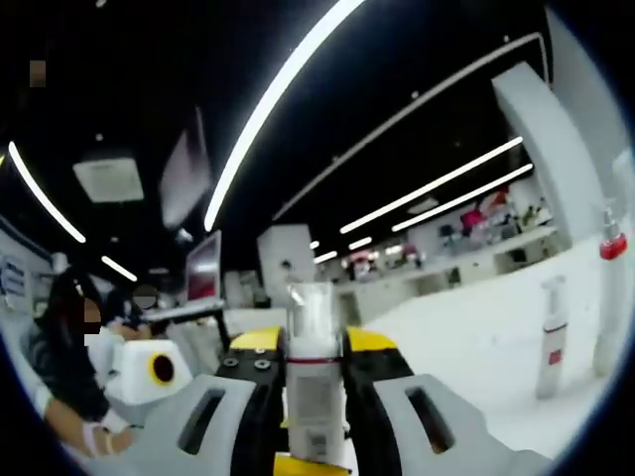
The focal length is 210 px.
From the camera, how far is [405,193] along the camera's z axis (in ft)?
14.813

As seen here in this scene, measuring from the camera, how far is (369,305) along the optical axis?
2799 millimetres

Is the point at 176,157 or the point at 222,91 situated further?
the point at 222,91

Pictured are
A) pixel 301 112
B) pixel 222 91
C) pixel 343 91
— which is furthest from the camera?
pixel 301 112

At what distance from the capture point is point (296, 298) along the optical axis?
0.106 m

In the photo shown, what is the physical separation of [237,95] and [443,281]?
145.81 inches

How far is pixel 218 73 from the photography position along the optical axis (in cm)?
146.6

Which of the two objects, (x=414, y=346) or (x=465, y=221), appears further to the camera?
(x=465, y=221)

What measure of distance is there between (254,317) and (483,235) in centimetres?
438.0

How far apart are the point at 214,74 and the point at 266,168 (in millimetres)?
1858

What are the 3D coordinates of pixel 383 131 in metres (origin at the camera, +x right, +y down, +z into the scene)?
(0.939, -1.462, 2.555)

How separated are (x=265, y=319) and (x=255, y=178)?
2.461 metres

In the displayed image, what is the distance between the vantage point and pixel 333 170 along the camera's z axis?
349.2 cm

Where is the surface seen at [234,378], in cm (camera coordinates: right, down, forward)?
(-3.0, 5.2, 6.0)

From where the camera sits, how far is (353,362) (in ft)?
0.245

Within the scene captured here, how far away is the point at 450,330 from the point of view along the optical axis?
36.7 centimetres

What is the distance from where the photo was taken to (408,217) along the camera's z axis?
5.127 m
